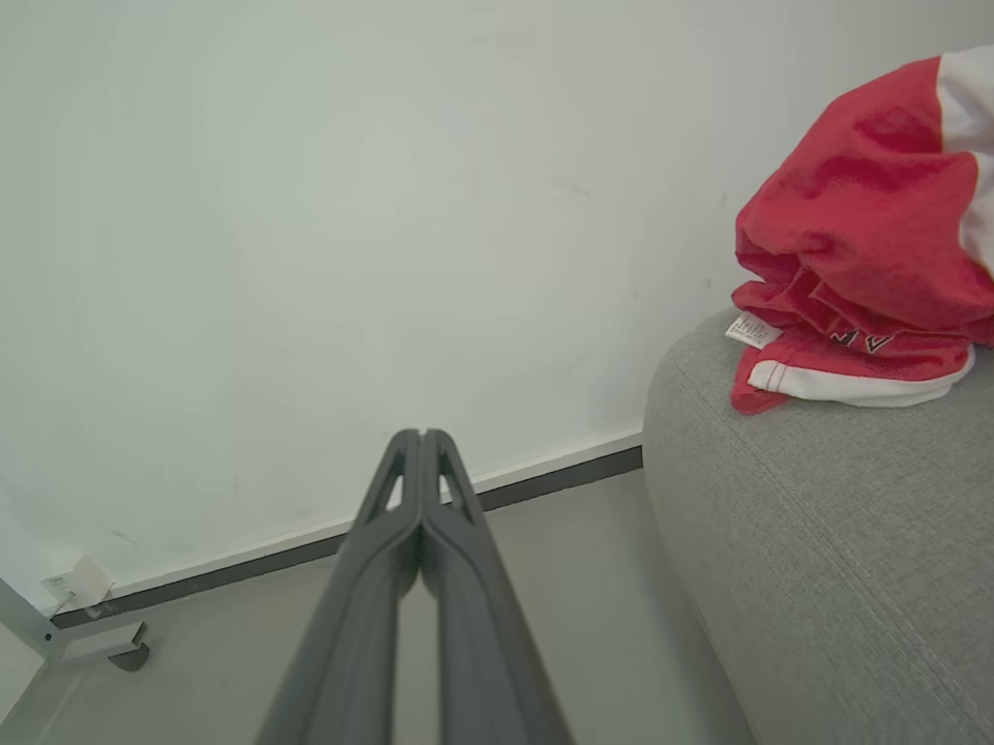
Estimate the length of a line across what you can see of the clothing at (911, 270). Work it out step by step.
Physical size ≈ 16.1 cm
Edges: (911, 64), (911, 404)
Size in the image = 404 - 64 = 340 px
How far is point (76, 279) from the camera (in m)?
0.66
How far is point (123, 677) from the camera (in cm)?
85.2
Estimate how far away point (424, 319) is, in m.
0.67
